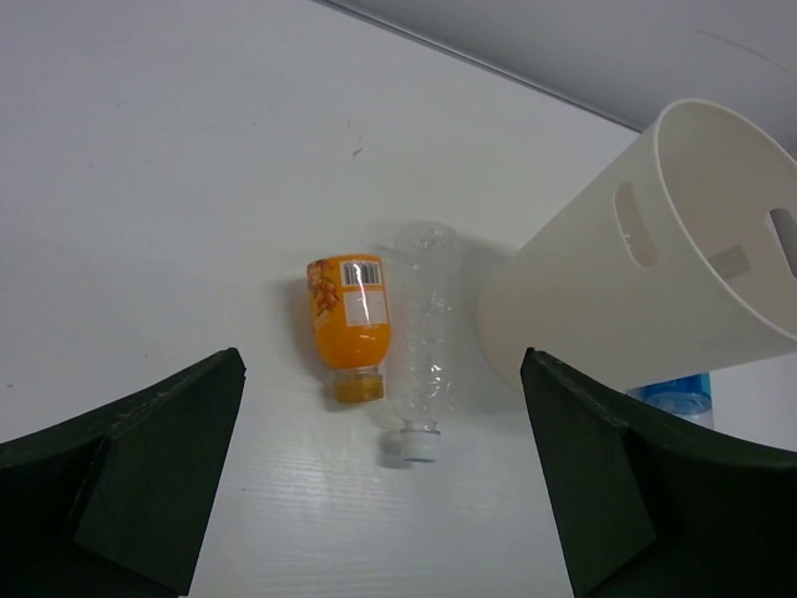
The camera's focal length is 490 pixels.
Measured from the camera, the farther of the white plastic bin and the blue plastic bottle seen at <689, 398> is the blue plastic bottle.
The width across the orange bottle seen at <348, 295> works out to 5.8 centimetres.
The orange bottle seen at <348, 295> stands 7.0 centimetres high.
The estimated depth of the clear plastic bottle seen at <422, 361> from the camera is 44.8 centimetres.
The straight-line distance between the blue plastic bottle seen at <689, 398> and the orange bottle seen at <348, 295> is 37.8 centimetres.
